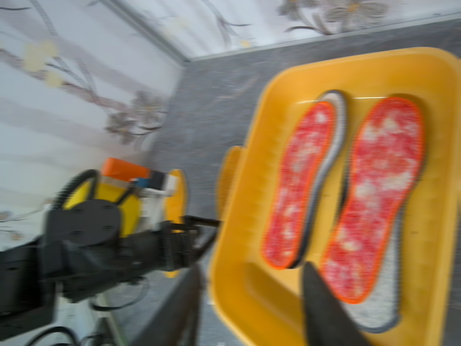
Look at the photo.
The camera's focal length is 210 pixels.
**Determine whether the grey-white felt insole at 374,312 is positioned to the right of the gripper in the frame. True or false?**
true

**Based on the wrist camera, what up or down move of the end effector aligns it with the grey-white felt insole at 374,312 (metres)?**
0.148 m down

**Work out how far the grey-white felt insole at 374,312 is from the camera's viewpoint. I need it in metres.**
roughly 0.223 m

